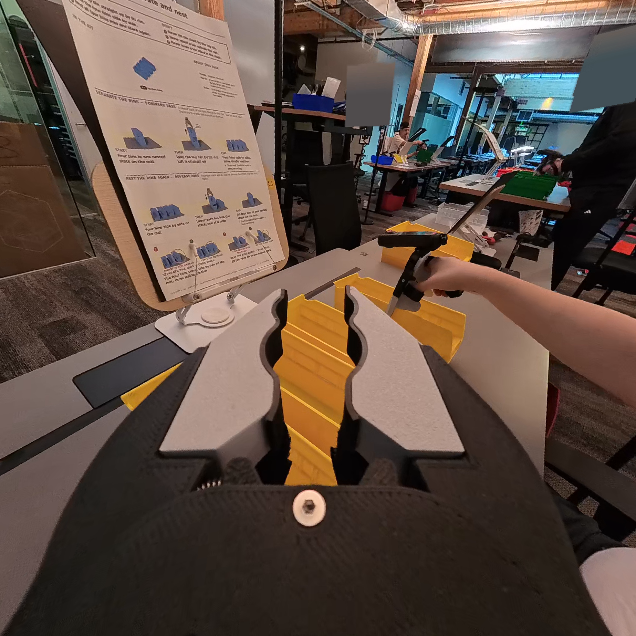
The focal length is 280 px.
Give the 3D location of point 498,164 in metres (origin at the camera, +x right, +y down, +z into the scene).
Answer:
(1.299, -1.113, 1.995)

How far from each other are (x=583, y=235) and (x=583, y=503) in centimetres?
153.0

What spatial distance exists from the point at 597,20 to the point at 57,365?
6.780m

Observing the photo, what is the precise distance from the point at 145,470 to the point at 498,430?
0.081 m

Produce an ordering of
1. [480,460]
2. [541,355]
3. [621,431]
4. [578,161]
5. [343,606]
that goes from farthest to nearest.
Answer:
[578,161] → [621,431] → [541,355] → [480,460] → [343,606]

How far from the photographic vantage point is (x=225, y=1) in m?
3.948

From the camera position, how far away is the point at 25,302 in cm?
179.4

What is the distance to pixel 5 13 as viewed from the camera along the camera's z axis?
7.820 feet

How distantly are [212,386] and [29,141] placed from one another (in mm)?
2825

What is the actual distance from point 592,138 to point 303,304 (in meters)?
2.215

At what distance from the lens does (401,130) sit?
4843mm

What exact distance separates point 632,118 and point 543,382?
180.7 cm

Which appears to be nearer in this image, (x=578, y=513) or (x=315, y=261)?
(x=578, y=513)

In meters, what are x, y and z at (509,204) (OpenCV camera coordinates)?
(1.249, -0.749, 1.810)

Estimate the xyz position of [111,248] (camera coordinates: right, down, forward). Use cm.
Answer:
(-194.0, -66.2, 258.6)

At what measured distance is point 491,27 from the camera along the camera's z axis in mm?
4314

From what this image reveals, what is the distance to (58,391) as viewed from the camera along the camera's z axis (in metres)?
0.458

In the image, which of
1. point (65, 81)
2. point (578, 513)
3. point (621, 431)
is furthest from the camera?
point (621, 431)

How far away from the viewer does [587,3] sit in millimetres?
3713

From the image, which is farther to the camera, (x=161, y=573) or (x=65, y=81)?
(x=65, y=81)

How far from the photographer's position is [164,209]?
440 mm

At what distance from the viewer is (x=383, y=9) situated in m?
4.173

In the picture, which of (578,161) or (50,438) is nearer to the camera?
(50,438)
